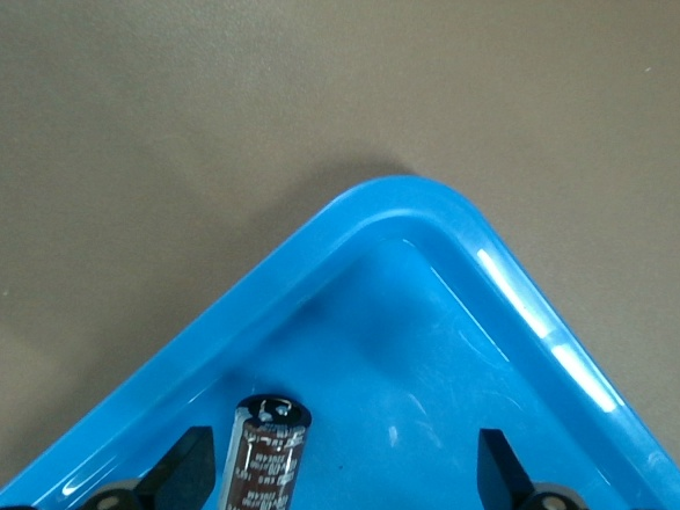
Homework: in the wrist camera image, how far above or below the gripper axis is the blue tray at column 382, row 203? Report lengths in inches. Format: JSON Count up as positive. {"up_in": 3.5}
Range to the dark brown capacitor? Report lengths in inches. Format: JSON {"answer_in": 6.6}
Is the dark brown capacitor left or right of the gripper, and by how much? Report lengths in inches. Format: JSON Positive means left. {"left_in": 1.2}
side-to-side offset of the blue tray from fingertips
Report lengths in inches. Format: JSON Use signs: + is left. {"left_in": -0.5}
